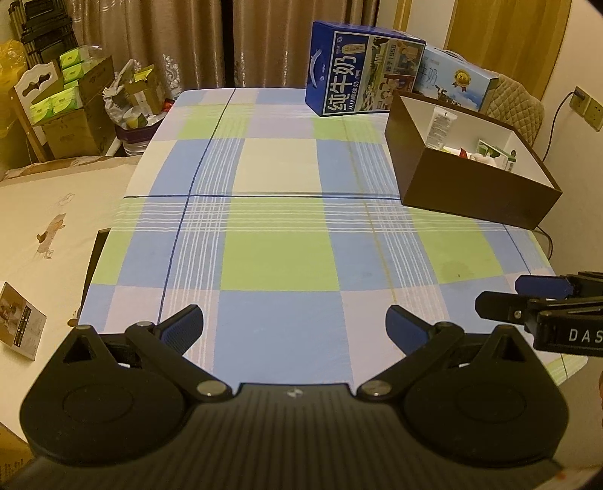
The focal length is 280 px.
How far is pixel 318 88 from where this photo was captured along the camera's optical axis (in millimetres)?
595

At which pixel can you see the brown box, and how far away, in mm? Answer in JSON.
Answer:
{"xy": [475, 189], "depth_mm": 402}

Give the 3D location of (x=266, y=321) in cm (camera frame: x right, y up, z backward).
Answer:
(-3.3, -9.5, -31.5)

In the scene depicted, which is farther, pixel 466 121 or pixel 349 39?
pixel 466 121

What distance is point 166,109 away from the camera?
1.084 m

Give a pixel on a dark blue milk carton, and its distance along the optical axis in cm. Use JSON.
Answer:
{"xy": [358, 72], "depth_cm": 55.9}

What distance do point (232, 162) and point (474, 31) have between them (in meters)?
0.836

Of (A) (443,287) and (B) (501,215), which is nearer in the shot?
(A) (443,287)

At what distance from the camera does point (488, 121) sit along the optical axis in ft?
1.704

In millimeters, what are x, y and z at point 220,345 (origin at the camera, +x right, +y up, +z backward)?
(-83, -118, -290)

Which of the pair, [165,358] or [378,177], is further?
[378,177]

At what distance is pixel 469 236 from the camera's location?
1.398 feet

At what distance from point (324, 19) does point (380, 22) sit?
0.318 meters

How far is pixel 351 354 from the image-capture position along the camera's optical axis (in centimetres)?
29.4

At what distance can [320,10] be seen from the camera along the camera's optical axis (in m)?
1.178

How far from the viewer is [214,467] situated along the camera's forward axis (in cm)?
3.6

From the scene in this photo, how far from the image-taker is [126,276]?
1.089 ft

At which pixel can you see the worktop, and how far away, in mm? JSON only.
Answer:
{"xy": [279, 260], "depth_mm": 373}

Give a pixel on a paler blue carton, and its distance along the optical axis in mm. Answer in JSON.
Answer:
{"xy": [456, 77], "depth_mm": 557}

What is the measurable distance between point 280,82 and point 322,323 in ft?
5.244

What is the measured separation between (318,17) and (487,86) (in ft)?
3.867
